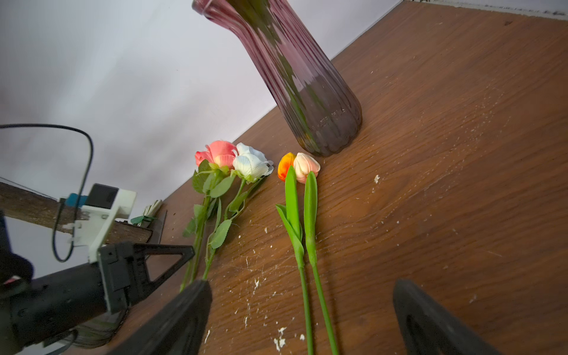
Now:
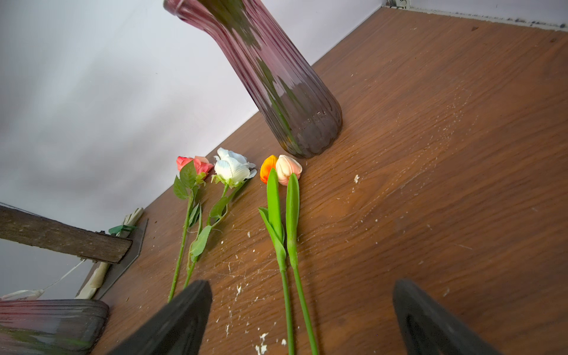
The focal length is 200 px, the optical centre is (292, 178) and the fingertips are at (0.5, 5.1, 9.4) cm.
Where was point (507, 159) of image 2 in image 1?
[543, 163]
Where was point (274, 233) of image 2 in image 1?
[292, 230]
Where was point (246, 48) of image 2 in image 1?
[269, 45]
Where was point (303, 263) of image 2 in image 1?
[321, 261]
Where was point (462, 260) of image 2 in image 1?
[491, 266]
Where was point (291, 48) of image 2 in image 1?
[313, 44]
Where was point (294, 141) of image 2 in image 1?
[312, 139]
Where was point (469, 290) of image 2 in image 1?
[498, 298]
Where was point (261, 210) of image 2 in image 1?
[278, 206]
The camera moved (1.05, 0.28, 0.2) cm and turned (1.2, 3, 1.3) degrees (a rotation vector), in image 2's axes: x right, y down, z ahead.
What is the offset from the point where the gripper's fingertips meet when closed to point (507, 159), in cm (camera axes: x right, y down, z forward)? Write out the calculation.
Match in image 1: (543, 163)
Lens distortion: small
With the camera's turn undone = (543, 163) rotated by (-1.2, -3, -1.3) degrees = (517, 163)
Disparity in x = 517 − 507 = 10 px
Pixels from centre = 517 − 292 = 225 px
Depth = (focal length × move right − pixels from centre × move ahead) / disparity = (200 × 1.05 − 225 × 0.2) / 10 = (210 − 45) / 10 = 165 / 10 = 16.5 cm
Right of the camera = (x − centre x) × depth / focal length = (507 − 292) × 16.5 / 200 = 17.7 cm
Down from the camera = (y − centre y) × depth / focal length = (159 − 178) × 16.5 / 200 = -1.6 cm
Offset = (right, down, depth) − fingertips = (17.7, -1.6, 16.5) − (0.5, 5.1, 9.4) = (17.2, -6.7, 7.1) cm
Between the fingers? no
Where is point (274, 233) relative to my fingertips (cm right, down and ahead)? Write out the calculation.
Match in image 1: (292, 230)
Lens distortion: small, but non-square pixels can throw off triangulation
Estimated depth ≈ 24.0 cm
Right of the camera ≈ -2.1 cm
Down from the camera ≈ 6.1 cm
Offset = (right, down, depth) − fingertips = (-2.1, 6.1, 24.0) − (0.5, 5.1, 9.4) = (-2.6, 1.0, 14.6) cm
Between the fingers? no
